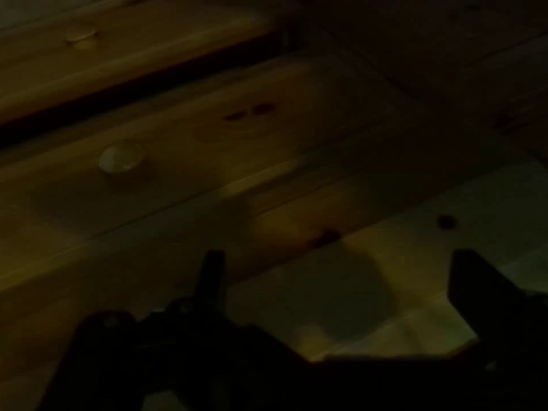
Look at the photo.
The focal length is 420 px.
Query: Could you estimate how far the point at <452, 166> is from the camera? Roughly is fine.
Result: Roughly 31 centimeters
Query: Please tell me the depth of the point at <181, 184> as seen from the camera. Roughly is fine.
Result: Roughly 36 centimeters
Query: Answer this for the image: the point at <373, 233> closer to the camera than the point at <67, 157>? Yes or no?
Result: Yes
